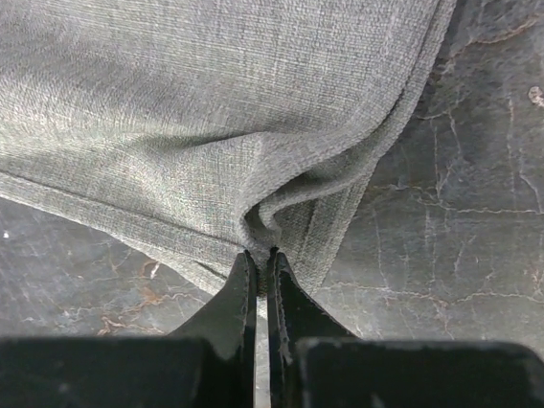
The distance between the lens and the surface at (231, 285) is 108 mm.
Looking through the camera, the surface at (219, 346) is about 70 mm away.
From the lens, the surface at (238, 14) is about 127 mm away.
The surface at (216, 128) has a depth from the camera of 139 mm.
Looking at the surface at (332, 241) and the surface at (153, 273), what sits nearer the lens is the surface at (332, 241).
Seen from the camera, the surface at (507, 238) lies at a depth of 125 mm.
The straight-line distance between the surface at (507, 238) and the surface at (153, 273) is 151 mm.
